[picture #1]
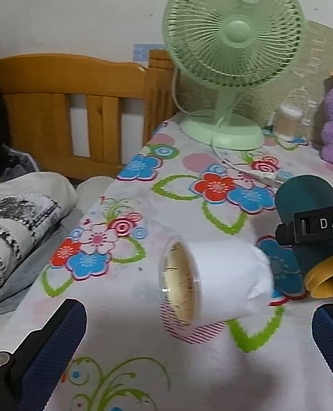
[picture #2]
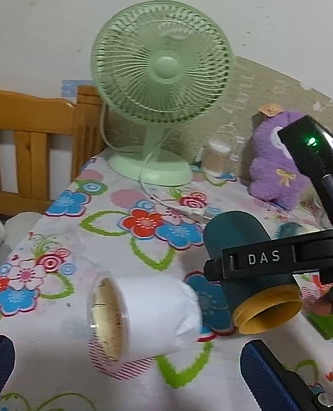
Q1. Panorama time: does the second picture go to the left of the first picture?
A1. no

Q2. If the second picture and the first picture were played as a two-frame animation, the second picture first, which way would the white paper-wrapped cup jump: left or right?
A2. right

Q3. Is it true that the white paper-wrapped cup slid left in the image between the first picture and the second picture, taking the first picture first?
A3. yes

